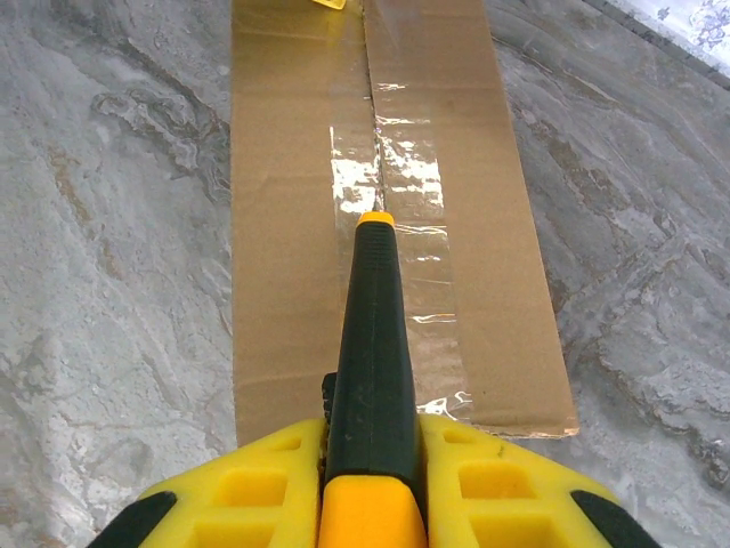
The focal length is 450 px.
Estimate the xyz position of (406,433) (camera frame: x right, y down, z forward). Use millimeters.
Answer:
(7, 26, 72)

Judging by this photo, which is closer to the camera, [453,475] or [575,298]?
[453,475]

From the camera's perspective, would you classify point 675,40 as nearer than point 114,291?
No

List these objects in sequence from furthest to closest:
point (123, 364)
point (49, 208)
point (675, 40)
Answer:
point (675, 40) → point (49, 208) → point (123, 364)

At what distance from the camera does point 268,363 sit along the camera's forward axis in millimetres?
165

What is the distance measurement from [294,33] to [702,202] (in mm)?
439

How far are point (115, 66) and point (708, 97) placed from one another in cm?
60.9

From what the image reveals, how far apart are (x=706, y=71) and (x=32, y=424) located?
73.2 centimetres

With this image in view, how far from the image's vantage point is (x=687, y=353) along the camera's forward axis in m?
0.387

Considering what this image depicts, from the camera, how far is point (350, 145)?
199 mm

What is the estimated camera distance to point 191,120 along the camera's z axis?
0.375m

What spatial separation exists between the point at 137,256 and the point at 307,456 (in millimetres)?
310

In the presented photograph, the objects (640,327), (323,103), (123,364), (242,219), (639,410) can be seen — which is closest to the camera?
(242,219)

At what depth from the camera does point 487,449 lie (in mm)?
73

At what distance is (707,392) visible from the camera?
379 millimetres

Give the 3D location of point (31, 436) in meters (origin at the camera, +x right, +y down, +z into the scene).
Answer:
(-0.217, 0.105, 0.286)

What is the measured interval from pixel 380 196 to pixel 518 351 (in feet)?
0.281

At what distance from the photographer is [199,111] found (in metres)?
0.379

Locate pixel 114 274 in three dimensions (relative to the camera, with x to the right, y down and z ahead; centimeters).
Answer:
(-18.5, 0.0, 32.6)

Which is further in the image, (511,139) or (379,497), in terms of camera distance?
(511,139)

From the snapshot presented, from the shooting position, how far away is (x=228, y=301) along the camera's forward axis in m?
0.334

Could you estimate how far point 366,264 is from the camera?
11.9 centimetres

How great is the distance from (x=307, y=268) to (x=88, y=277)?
230 millimetres
